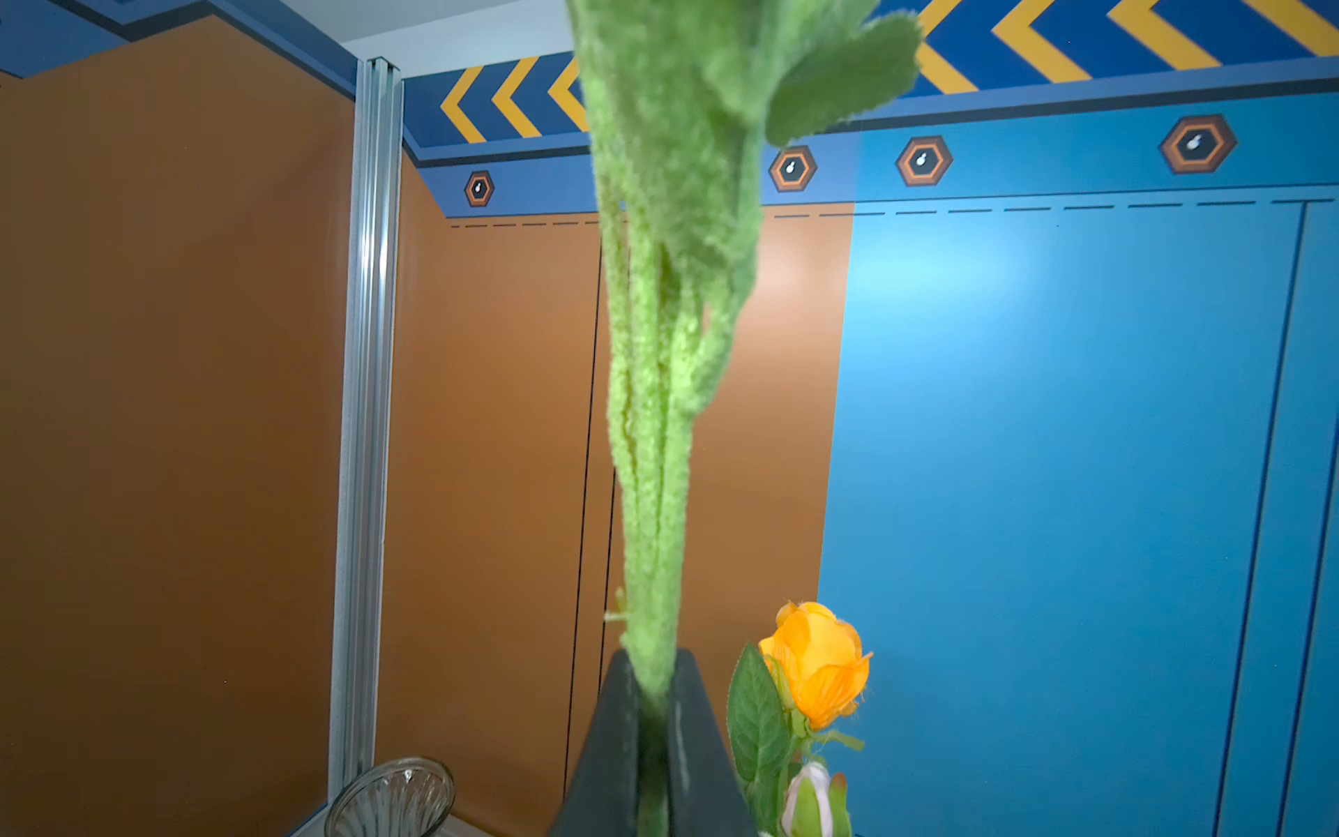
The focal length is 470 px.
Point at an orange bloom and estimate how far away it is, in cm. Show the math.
Position in the image: (820, 658)
Edge pixels: (786, 681), (857, 633)
Span in pixels = √((857 − 786)² + (681 − 633)²) = 86 px
Actual span ≈ 4.9 cm
Depth = focal length × actual span / span in pixels = 470 × 4.9 / 86 = 26.8 cm
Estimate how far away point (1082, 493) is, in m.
0.411
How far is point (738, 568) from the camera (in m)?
0.514
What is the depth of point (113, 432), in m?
0.442
